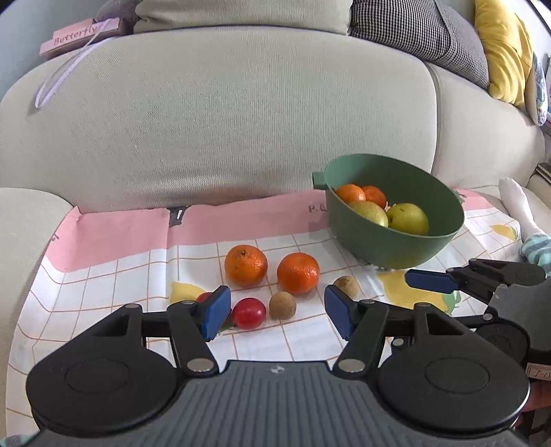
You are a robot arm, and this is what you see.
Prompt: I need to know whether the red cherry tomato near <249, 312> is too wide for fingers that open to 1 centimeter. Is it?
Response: Yes

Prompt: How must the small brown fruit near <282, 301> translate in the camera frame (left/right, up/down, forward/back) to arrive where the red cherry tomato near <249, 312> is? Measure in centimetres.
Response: 3.0 centimeters to the left, then 0.7 centimeters down, then 1.5 centimeters back

